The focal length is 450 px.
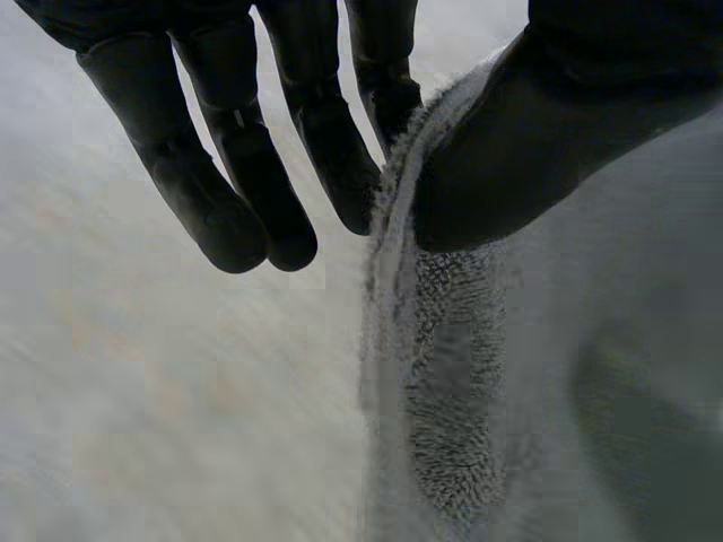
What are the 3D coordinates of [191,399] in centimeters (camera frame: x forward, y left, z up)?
(51.1, 19.8, -14.4)

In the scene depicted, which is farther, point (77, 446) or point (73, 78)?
point (73, 78)

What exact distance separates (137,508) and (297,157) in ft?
1.555

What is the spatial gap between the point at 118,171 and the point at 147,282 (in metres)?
0.169

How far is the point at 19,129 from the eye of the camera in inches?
23.50

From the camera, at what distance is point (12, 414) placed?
483mm

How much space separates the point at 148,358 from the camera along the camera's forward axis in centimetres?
51.9

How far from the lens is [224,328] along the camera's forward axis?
1.780ft

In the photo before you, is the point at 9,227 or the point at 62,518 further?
the point at 9,227

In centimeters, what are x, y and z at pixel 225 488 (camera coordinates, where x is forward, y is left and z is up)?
(48.4, 15.1, -23.5)

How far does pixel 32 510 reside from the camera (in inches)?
17.95

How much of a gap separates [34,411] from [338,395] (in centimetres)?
33.7

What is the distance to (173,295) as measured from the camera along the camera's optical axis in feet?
1.797

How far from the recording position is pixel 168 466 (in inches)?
19.07

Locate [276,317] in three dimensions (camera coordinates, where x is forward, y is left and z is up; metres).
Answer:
(0.554, 0.108, -0.054)

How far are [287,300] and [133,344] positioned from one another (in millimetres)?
187

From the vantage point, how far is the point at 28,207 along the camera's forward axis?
562mm

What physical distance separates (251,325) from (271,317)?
1.04 inches

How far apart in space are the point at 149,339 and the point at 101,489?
0.165 m

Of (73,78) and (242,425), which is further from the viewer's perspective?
(73,78)

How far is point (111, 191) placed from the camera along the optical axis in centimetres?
58.3
